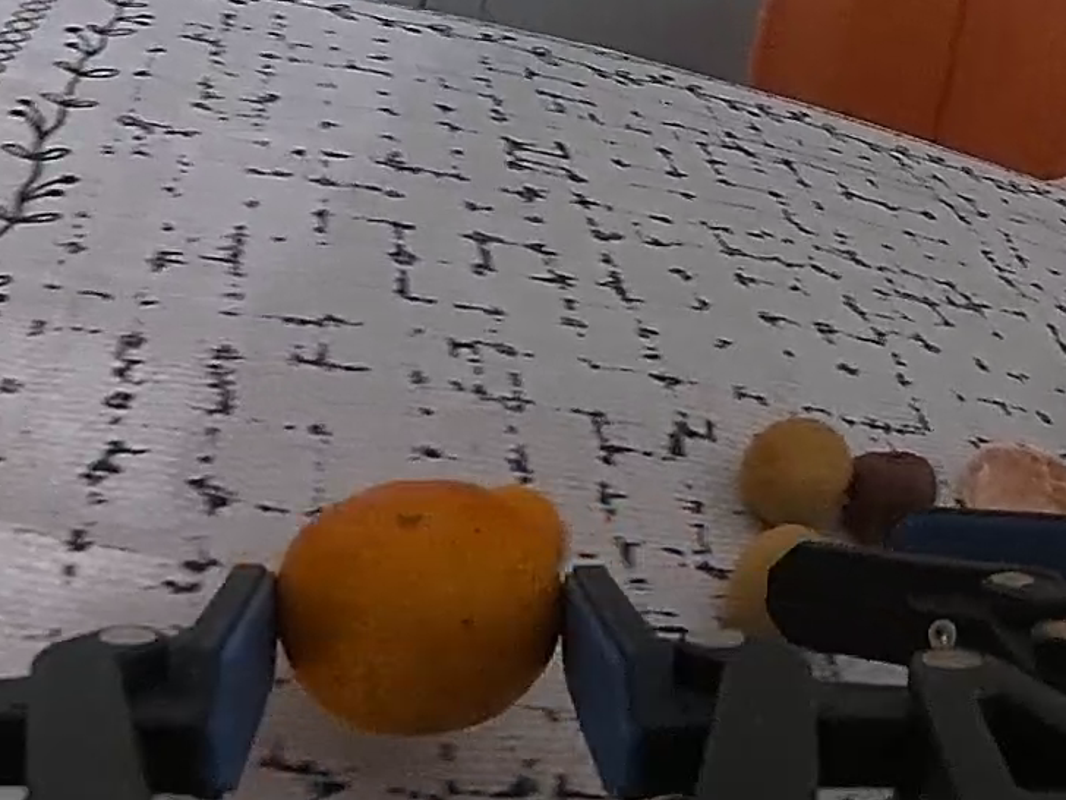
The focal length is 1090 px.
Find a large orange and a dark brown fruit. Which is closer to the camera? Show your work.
Large orange: pixel (416, 592), depth: about 13.9 cm
Dark brown fruit: pixel (895, 487), depth: about 24.2 cm
Compare the depths: 13.9 < 24.2
Closer: large orange
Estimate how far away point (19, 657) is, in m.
0.165
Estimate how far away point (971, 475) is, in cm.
27.2
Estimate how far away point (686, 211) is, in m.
0.374
